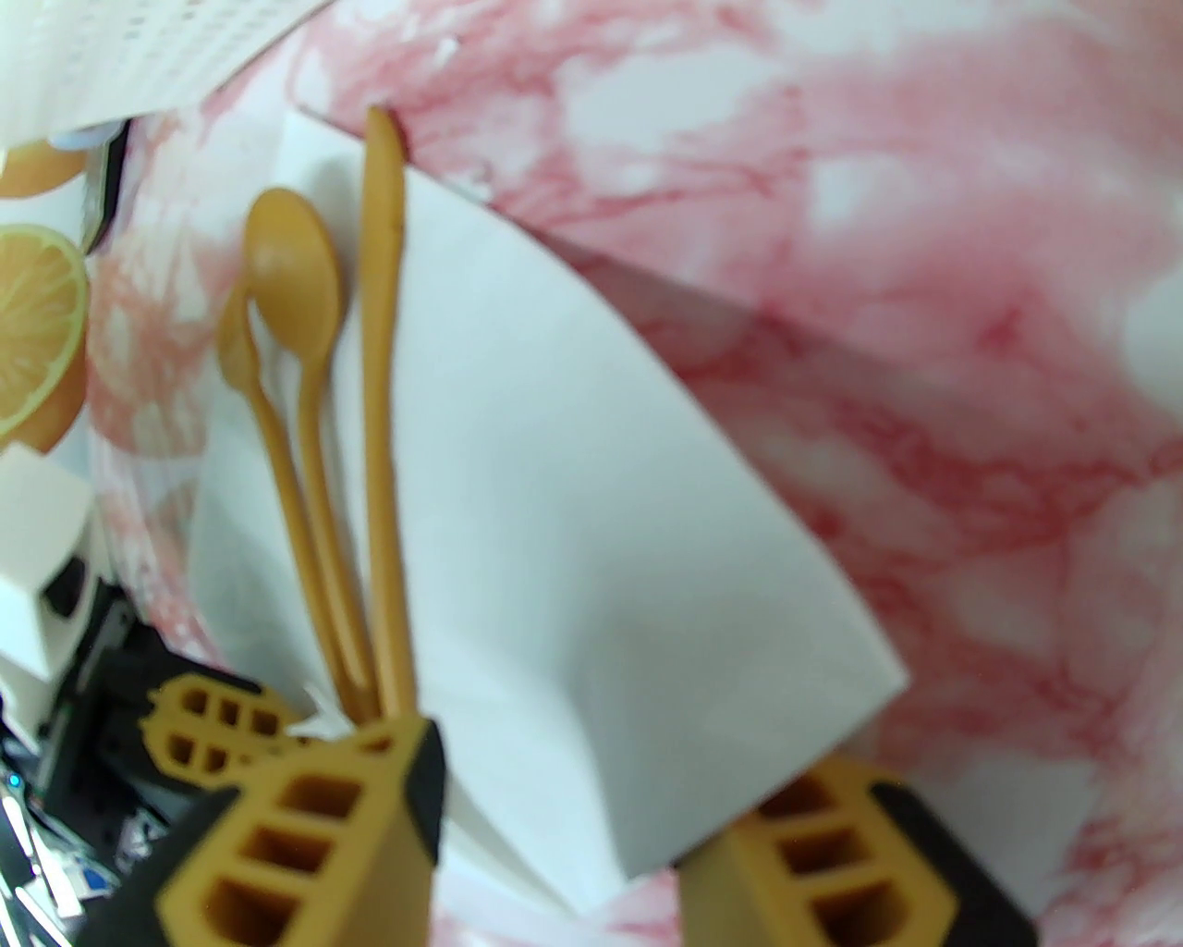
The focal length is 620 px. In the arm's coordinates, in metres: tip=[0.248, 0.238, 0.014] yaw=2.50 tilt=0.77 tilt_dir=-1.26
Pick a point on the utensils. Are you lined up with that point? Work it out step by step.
Utensils: pixel (384, 389)
Spot straight below the gripper: (603, 730)
Offset right in the image ≈ -0.054 m
Offset up in the image ≈ 0.059 m
Image right, in the arm's axes = (cos(yaw), sin(yaw)) = (cos(2.50), sin(2.50)) = (-0.801, 0.598)
Image up, in the arm's axes = (-sin(yaw), cos(yaw)) = (-0.598, -0.801)
Move = offset right · image right + offset up · image up = -0.054 · (-0.801, 0.598) + 0.059 · (-0.598, -0.801) = (0.008, -0.080) m
Goal = tip + move = (0.248, 0.238) + (0.008, -0.080) = (0.256, 0.158) m
Length of the move = √(0.008² + (-0.080)²) = 0.080 m
Lined up (within 0.02 m)? 0.080 ≥ 0.02, so no
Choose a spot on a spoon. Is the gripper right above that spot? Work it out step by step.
Spoon: pixel (291, 267)
Spot straight below the gripper: (603, 730)
Offset right in the image ≈ -0.075 m
Offset up in the image ≈ 0.087 m
Image right, in the arm's axes = (cos(yaw), sin(yaw)) = (cos(2.50), sin(2.50)) = (-0.801, 0.598)
Image up, in the arm's axes = (-sin(yaw), cos(yaw)) = (-0.598, -0.801)
Move = offset right · image right + offset up · image up = -0.075 · (-0.801, 0.598) + 0.087 · (-0.598, -0.801) = (0.008, -0.115) m
Goal = tip + move = (0.248, 0.238) + (0.008, -0.115) = (0.256, 0.123) m
Length of the move = √(0.008² + (-0.115)²) = 0.115 m
Lined up (within 0.02 m)? 0.115 ≥ 0.02, so no
